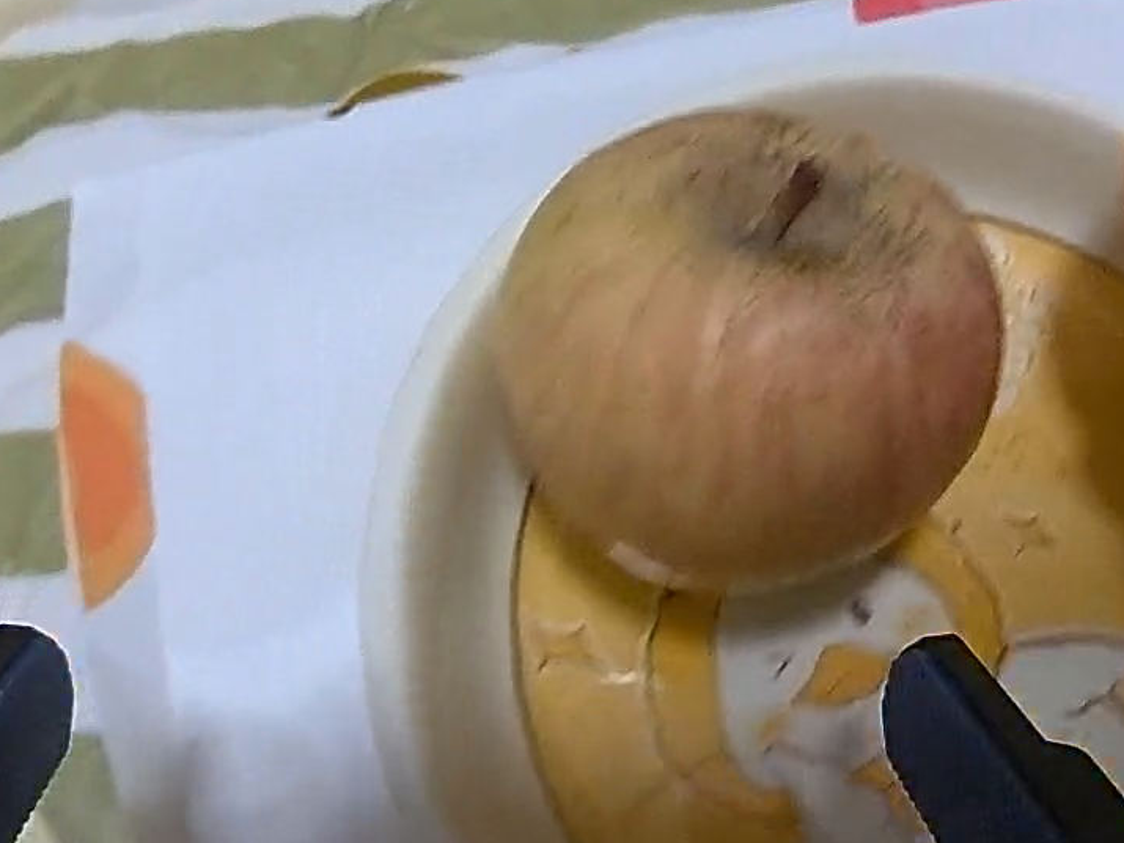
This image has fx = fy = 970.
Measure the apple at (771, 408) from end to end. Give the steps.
Physical size ≈ 6.7 cm
Edges: (678, 116), (823, 572)
Size in pixels = √((823 − 678)² + (572 − 116)²) = 478 px
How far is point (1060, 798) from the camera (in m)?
0.072
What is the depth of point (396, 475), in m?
0.142
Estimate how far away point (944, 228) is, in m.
0.117
